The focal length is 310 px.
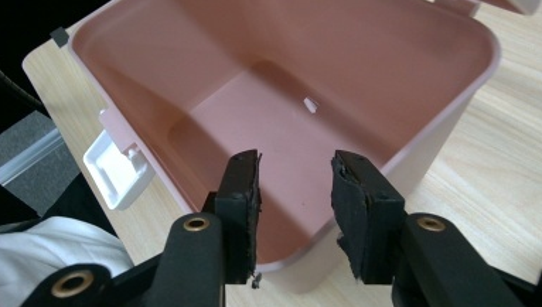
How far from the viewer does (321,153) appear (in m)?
0.27

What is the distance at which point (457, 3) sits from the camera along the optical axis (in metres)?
0.14

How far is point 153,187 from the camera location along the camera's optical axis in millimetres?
285

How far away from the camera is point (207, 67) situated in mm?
301

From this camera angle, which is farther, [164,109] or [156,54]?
[164,109]

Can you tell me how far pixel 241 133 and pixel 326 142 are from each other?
3.19 inches

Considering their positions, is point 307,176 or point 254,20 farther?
point 254,20

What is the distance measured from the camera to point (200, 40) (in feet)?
0.91

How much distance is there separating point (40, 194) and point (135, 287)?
1334 mm

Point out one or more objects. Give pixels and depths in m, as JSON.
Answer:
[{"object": "empty box", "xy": [365, 64], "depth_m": 0.227}, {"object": "white latch", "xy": [115, 167], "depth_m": 0.169}]

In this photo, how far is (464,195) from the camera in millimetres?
229

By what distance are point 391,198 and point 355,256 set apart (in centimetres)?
1.9

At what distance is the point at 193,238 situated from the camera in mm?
65

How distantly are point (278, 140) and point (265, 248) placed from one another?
98 mm

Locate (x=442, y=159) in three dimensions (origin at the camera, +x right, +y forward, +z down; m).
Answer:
(0.138, 0.247, 0.004)

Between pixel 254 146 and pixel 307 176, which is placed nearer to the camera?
pixel 307 176

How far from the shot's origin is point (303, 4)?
24.1 centimetres

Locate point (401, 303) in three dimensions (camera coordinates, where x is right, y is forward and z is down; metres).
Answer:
(0.029, 0.068, 0.033)
